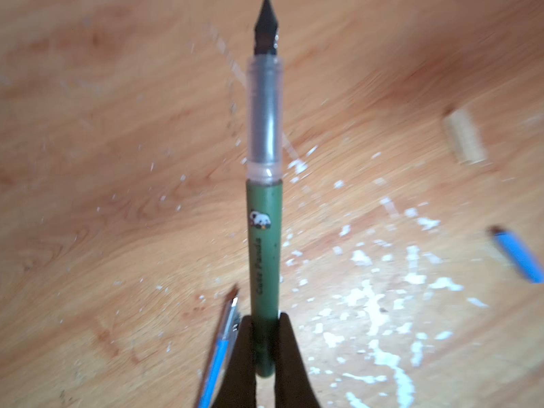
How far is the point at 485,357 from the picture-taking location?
9.63 inches

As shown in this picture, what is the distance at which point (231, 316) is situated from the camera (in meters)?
0.218

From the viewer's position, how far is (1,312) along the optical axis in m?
0.208

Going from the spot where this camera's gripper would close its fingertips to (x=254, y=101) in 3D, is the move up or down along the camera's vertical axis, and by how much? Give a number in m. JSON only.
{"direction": "up", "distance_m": 0.074}

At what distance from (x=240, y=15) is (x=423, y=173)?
0.840ft

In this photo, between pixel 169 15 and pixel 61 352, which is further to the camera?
pixel 169 15

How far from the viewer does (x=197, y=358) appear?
221mm

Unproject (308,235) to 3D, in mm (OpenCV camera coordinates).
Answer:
(37, 29, 237)

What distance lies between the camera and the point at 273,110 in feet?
0.208

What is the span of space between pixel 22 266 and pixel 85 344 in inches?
3.67

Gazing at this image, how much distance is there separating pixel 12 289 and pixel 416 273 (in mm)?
397

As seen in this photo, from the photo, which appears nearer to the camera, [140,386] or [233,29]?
[140,386]

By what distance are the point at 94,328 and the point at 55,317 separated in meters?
0.039

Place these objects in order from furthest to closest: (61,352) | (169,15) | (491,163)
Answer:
1. (491,163)
2. (169,15)
3. (61,352)

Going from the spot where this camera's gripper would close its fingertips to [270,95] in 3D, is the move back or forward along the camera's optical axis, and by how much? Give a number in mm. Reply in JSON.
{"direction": "back", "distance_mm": 34}

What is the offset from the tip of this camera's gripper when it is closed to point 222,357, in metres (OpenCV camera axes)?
(-0.041, 0.085, 0.119)

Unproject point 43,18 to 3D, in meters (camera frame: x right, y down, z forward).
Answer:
(-0.245, -0.185, 0.226)

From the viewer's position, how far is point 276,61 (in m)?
0.061

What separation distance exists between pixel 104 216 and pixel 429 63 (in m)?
0.380

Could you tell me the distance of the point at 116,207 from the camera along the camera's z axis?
22.2cm

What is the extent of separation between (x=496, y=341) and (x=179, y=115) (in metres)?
0.389

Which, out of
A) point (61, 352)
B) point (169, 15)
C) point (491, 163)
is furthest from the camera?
point (491, 163)

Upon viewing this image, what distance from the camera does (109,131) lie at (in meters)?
0.226

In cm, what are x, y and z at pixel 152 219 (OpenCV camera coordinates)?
(-12.0, 1.4, 22.5)

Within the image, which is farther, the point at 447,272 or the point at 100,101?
the point at 447,272

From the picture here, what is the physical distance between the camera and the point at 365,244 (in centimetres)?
24.1

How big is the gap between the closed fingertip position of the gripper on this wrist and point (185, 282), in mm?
153
